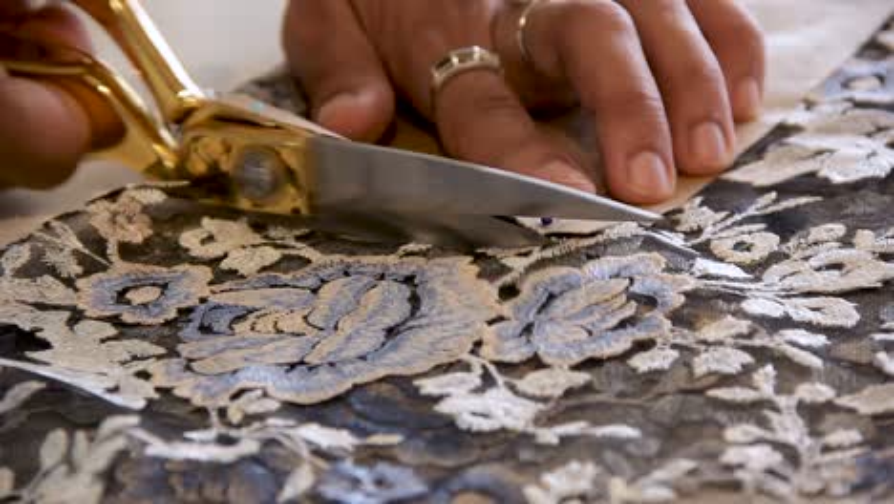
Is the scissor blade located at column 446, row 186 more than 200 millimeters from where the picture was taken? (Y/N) Y.
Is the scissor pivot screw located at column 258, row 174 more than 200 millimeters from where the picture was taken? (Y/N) Y.
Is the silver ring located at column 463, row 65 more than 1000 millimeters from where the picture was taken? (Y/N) N.
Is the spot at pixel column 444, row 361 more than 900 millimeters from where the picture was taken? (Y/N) N.
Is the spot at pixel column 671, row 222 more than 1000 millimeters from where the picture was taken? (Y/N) N.
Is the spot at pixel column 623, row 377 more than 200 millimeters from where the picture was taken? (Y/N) Y.
